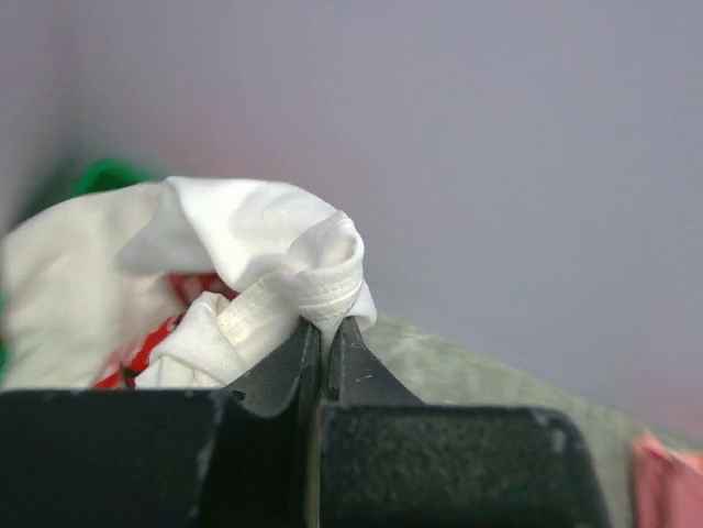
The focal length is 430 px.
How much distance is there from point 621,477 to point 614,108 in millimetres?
696

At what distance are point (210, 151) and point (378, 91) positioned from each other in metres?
0.18

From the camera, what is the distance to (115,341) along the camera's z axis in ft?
1.39

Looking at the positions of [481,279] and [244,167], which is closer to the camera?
[244,167]

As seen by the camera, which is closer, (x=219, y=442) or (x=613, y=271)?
(x=219, y=442)

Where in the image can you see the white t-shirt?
[253,237]

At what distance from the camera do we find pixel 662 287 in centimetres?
45.7

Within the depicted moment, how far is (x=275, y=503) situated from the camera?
0.196 ft

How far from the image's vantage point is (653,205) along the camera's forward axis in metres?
0.36

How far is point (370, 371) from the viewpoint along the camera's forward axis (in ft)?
0.30

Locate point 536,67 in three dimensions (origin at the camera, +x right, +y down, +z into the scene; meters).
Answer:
(0.124, -0.132, 0.282)

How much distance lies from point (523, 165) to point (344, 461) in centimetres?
36.7

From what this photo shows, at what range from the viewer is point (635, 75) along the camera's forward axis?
0.900 feet

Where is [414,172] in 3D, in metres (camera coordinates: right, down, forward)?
(0.058, -0.084, 0.384)

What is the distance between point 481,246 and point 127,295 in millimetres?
370

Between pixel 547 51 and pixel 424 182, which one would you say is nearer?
pixel 547 51

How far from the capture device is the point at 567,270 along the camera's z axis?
1.516ft

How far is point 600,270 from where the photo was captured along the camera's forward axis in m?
0.45
